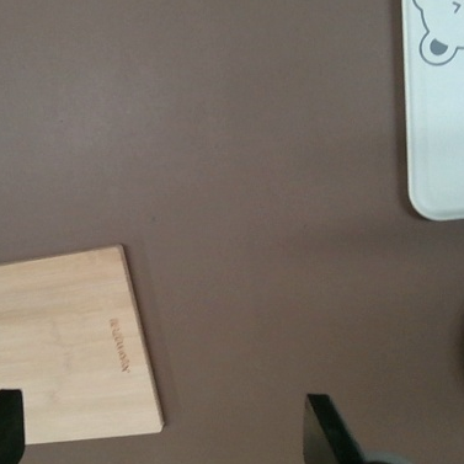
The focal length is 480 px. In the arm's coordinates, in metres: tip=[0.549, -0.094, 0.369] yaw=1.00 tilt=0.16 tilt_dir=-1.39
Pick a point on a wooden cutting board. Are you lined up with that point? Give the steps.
Wooden cutting board: pixel (47, 328)
Where the gripper would land: (224, 230)
Offset right in the picture ≈ -0.210 m
Offset up in the picture ≈ -0.117 m
Picture right, in the arm's axes = (cos(yaw), sin(yaw)) = (cos(1.00), sin(1.00)) = (0.540, 0.841)
Picture up, in the arm's axes = (-sin(yaw), cos(yaw)) = (-0.841, 0.540)
Move = offset right × picture right + offset up × picture up = -0.210 × (0.540, 0.841) + (-0.117) × (-0.841, 0.540) = (-0.015, -0.240) m
New position = tip + move = (0.549, -0.094) + (-0.015, -0.240) = (0.534, -0.334) m
Distance to move = √((-0.015)² + (-0.240)²) = 0.240 m
Lined up (within 0.02 m)? 0.240 ≥ 0.02, so no
